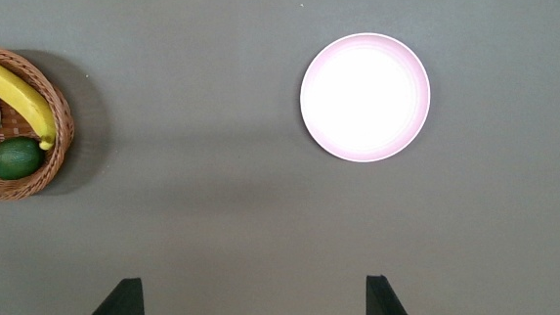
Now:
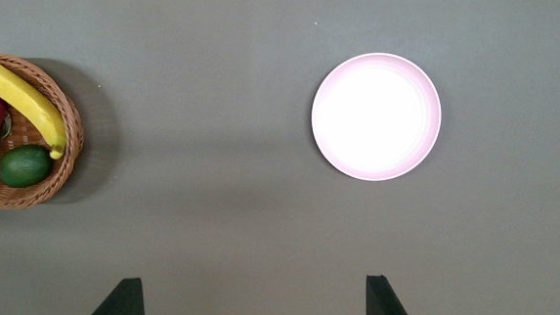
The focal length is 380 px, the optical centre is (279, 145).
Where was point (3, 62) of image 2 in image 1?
out of view
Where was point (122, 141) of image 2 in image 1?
[113, 130]
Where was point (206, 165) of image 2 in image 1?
[197, 152]
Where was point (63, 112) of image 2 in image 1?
[51, 103]
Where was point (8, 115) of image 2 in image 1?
out of view
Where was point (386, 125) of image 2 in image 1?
[376, 106]
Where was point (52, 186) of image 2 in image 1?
[44, 177]
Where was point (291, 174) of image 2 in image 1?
[282, 158]
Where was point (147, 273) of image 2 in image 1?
[144, 265]
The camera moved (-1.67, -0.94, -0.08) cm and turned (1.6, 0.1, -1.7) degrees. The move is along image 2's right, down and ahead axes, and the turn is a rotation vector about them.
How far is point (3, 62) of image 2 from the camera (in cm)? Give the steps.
Match in image 1: out of view, so can't triangulate
Depth ~ 57.3 cm
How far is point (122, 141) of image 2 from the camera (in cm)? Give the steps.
Match in image 1: (113, 130)
Lens distortion: small
With the camera's turn undone = (113, 130) rotated by (-1.6, -0.1, 1.7) degrees = (113, 136)
Disparity in x = 113 - 122 = -9 px, too small to triangulate
Depth ~ 64.2 cm
